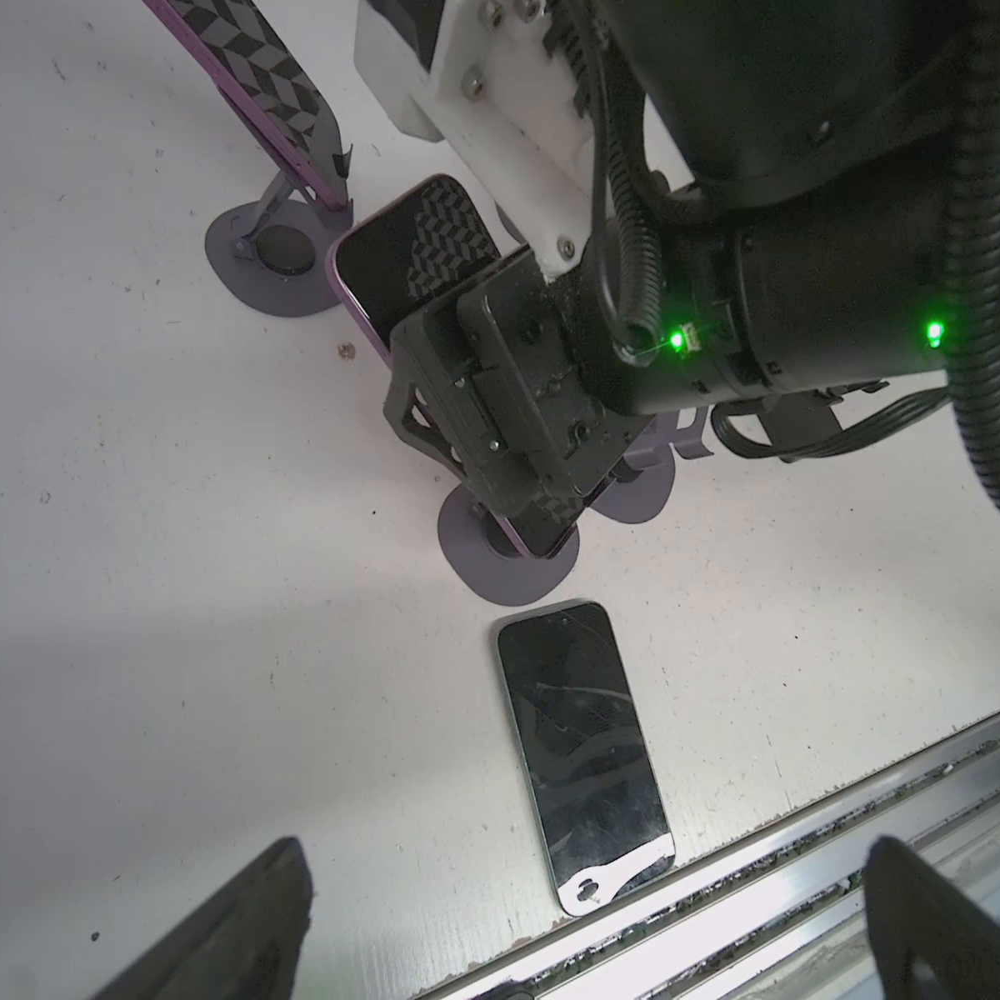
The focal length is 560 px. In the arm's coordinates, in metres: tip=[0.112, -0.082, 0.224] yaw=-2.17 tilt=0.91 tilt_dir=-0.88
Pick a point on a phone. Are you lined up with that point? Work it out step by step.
Phone: pixel (584, 747)
Where the gripper would land if lowered straight down: (424, 806)
Offset right in the picture: about 0.086 m
Offset up in the picture: about 0.027 m
Picture right, in the arm's axes = (cos(yaw), sin(yaw)) = (cos(-2.17), sin(-2.17)) = (-0.564, -0.826)
Picture up, in the arm's axes = (-sin(yaw), cos(yaw)) = (0.826, -0.564)
Move = offset right * picture right + offset up * picture up = 0.086 * (-0.564, -0.826) + 0.027 * (0.826, -0.564) = (-0.026, -0.086) m
Target = tip + move = (0.112, -0.082) + (-0.026, -0.086) = (0.086, -0.168) m
Length of the move = sqrt((-0.026)^2 + (-0.086)^2) = 0.090 m
Lined up (within 0.02 m)? 0.090 >= 0.02, so no
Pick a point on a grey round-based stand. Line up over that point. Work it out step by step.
Grey round-based stand: pixel (507, 577)
Where the gripper would land if lowered straight down: (424, 806)
Offset right in the picture: about 0.039 m
Offset up in the picture: about 0.116 m
Picture right, in the arm's axes = (cos(yaw), sin(yaw)) = (cos(-2.17), sin(-2.17)) = (-0.564, -0.826)
Picture up, in the arm's axes = (-sin(yaw), cos(yaw)) = (0.826, -0.564)
Move = offset right * picture right + offset up * picture up = 0.039 * (-0.564, -0.826) + 0.116 * (0.826, -0.564) = (0.074, -0.098) m
Target = tip + move = (0.112, -0.082) + (0.074, -0.098) = (0.186, -0.180) m
Length of the move = sqrt(0.074^2 + (-0.098)^2) = 0.123 m
Lined up before moving (within 0.02 m)? 0.123 >= 0.02, so no
